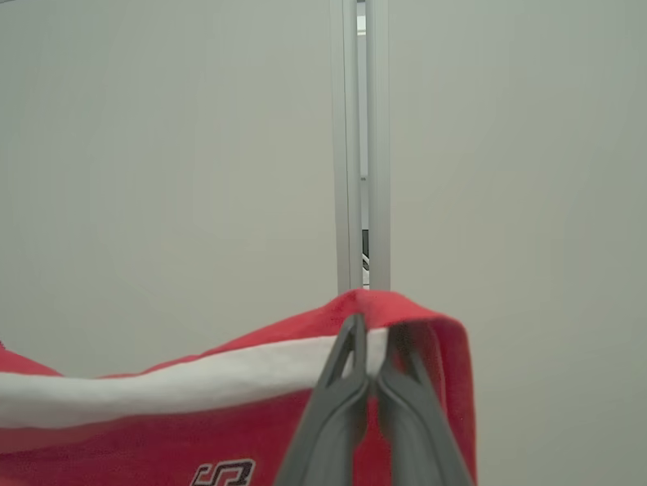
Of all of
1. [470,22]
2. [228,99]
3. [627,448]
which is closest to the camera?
[627,448]

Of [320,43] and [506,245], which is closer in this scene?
[506,245]

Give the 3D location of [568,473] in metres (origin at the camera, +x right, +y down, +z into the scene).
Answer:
(0.315, 0.296, 0.456)

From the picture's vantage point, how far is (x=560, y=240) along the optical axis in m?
0.486

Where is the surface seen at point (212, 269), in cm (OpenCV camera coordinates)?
(-17.1, 4.3, 65.0)

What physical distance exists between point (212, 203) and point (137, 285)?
0.192 meters

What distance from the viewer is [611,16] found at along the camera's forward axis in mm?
474

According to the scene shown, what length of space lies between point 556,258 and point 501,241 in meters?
0.072

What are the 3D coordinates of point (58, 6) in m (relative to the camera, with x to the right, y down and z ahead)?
(-0.440, -0.393, 0.752)

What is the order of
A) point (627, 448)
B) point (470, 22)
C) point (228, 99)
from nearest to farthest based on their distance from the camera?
point (627, 448) < point (470, 22) < point (228, 99)

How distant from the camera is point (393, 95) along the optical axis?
57.0 centimetres

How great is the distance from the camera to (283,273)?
0.612 meters

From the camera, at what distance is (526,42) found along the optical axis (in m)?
0.510

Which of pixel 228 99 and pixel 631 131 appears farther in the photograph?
pixel 228 99

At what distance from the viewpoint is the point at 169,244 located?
0.678m

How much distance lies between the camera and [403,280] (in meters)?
0.560

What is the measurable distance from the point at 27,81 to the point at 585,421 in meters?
1.035

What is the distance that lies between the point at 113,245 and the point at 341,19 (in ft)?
1.652

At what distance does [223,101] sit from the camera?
657 mm

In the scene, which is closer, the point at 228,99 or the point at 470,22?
the point at 470,22

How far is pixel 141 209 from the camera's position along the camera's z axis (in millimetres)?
698

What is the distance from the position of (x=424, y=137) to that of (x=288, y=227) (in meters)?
0.231

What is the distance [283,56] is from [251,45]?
5.6 cm
